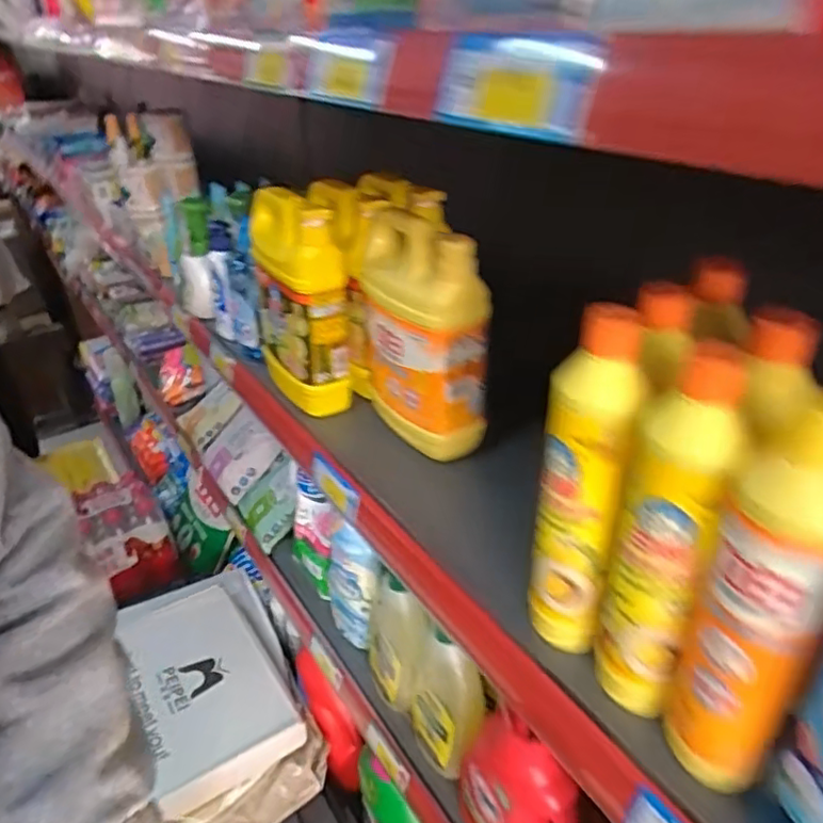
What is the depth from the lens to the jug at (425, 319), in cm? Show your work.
Edge pixels: (427, 217), (427, 457)
Real size across the view ≈ 23.2 cm
Apparent size = 457 - 217 = 240 px
Focal length ≈ 650 px
Depth = focal length × real size / apparent size = 650 × 23.2 / 240 = 62.8 cm
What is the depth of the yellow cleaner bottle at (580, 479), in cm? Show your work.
Edge pixels: (620, 305), (547, 644)
Real size across the view ≈ 21.6 cm
Apparent size = √((620 - 547)² + (644 - 305)²) = 347 px
Depth = focal length × real size / apparent size = 650 × 21.6 / 347 = 40.5 cm
